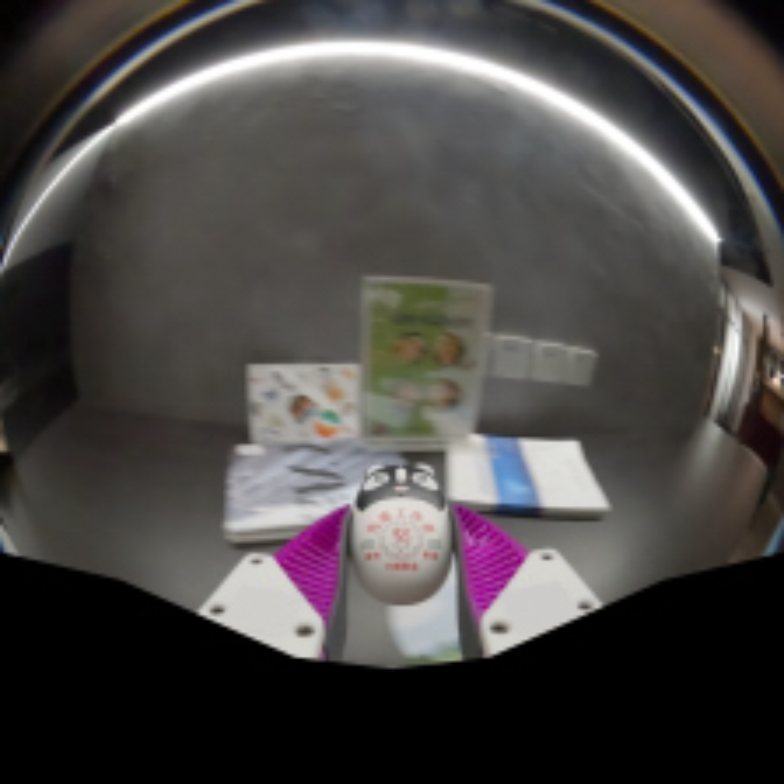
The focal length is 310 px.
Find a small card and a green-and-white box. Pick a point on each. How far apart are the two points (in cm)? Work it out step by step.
Small card: at (299, 397), depth ≈ 56.4 cm
Green-and-white box: at (414, 355), depth ≈ 52.3 cm
Offset across the image ≈ 22.7 cm
Depth offset = 56.4 − 52.3 = 4.1 cm
Total distance = √(offset across the image² + depth offset²) = √(22.7² + 4.1²) = 23.1 cm
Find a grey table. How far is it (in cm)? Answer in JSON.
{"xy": [141, 474], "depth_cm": 38.8}
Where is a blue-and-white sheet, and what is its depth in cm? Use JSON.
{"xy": [526, 470], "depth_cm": 51.1}
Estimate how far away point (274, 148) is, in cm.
42.9
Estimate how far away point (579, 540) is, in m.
0.364
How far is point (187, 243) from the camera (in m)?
0.472
